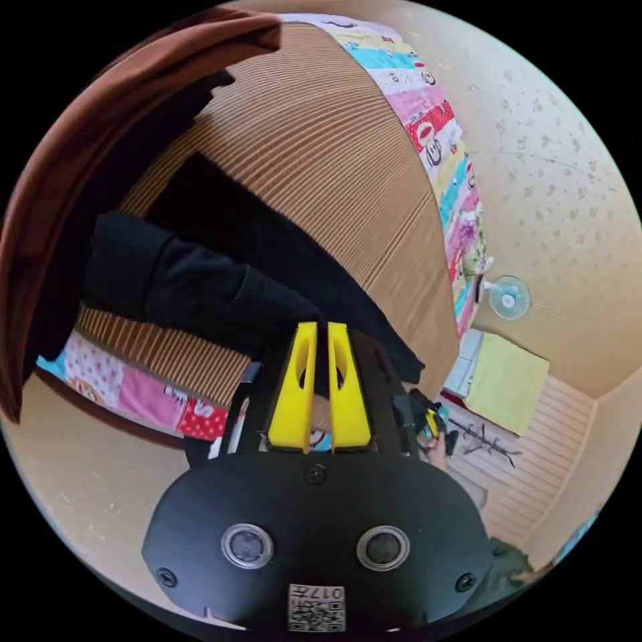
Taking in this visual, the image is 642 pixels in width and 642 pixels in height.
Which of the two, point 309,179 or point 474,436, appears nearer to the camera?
point 309,179

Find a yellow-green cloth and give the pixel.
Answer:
[508,381]

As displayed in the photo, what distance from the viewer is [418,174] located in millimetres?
434

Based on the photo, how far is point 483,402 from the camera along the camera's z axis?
1620mm

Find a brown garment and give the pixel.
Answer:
[60,201]

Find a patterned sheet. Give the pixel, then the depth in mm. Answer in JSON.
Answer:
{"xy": [454, 193], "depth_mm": 626}

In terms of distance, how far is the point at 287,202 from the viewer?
27.1cm

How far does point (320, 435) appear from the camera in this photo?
1.671 ft

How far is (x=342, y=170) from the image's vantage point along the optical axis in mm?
301

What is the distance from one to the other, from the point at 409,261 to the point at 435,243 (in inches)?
8.67

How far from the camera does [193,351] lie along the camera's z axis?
25.6 centimetres

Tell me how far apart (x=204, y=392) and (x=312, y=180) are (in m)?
0.421

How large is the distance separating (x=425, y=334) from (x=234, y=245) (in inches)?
32.00

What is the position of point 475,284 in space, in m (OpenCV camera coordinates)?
(1.221, -0.343, 1.193)

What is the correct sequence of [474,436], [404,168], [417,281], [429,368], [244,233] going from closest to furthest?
[244,233] → [404,168] → [417,281] → [429,368] → [474,436]

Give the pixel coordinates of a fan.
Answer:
(509,297)

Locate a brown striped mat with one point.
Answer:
[321, 133]

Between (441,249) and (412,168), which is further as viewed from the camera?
(441,249)

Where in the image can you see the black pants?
(201, 281)

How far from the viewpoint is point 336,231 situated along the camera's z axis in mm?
343

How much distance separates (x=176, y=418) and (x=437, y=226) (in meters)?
0.950

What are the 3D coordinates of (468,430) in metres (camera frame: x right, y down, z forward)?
(1.843, 1.298, 1.751)

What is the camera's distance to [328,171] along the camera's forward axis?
28.8cm
